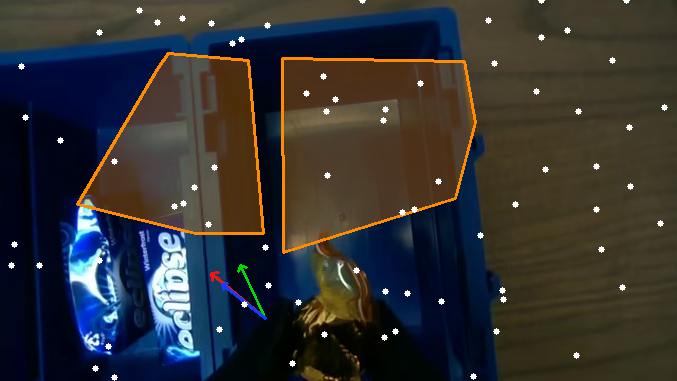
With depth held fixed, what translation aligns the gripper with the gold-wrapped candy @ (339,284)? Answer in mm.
right: 0 millimetres and up: 18 millimetres
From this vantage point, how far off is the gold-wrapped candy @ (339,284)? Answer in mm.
79 millimetres
